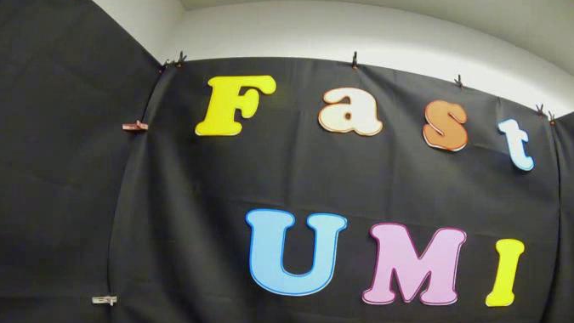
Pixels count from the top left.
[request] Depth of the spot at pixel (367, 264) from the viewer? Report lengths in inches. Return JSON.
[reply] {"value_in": 30.7}
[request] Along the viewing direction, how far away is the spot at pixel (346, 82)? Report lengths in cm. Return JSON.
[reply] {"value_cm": 109.6}
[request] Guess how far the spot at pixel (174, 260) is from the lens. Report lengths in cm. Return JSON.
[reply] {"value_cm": 82.2}
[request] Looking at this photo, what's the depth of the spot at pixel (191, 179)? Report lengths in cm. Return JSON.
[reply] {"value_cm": 96.0}
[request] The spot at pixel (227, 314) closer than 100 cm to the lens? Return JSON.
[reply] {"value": true}
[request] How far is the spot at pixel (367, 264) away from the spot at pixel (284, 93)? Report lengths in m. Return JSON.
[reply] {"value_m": 0.803}
